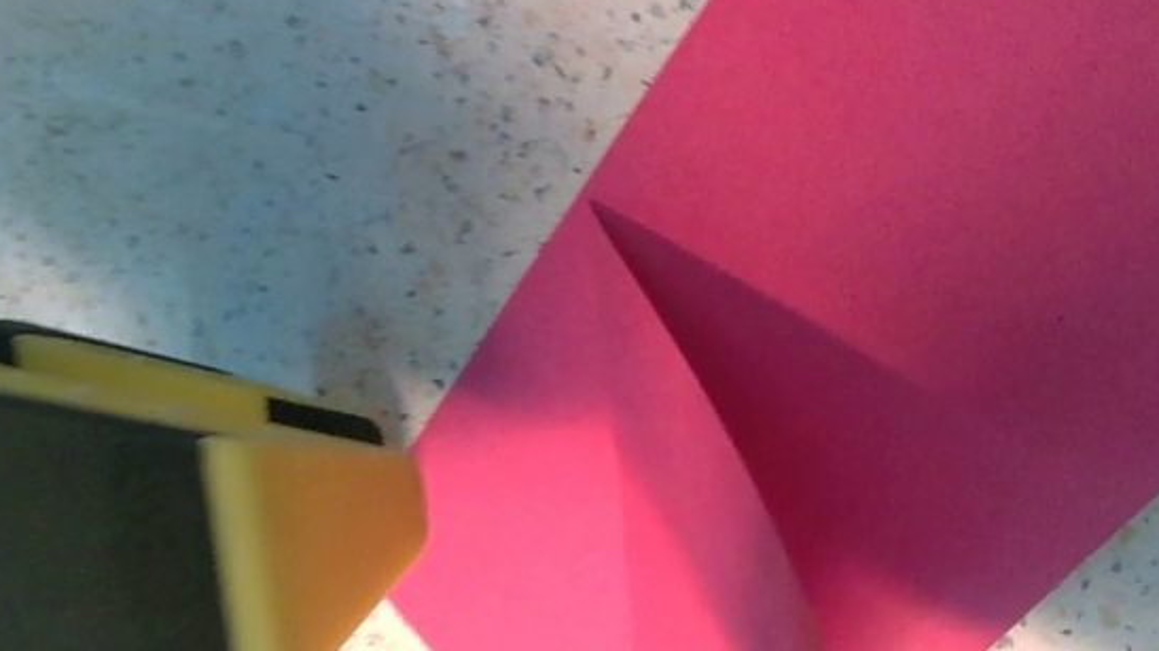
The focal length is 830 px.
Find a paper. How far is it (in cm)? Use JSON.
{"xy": [926, 268], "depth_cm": 12.0}
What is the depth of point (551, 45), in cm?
14.3
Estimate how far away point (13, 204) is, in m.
0.215
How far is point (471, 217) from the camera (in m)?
0.153
